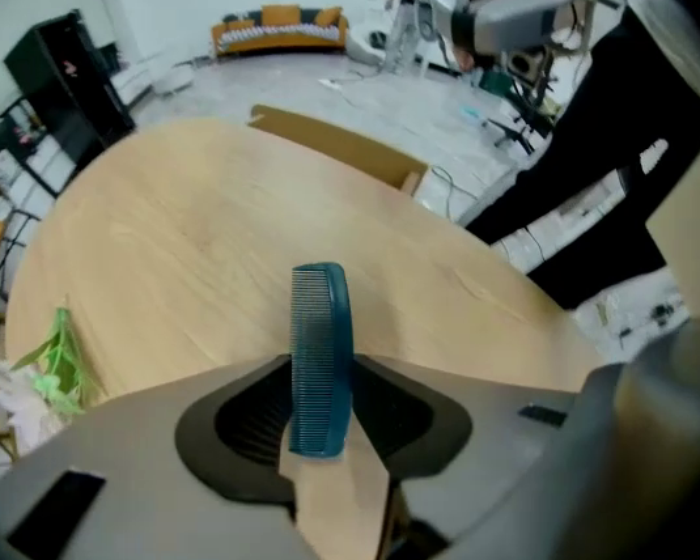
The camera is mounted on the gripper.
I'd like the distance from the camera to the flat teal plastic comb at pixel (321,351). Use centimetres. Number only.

10.4

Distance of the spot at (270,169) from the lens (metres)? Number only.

0.186

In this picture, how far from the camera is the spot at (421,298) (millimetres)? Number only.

165

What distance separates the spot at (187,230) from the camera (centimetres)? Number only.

14.5

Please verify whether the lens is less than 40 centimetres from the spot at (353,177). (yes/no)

yes

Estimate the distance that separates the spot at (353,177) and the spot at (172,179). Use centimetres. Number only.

21.7

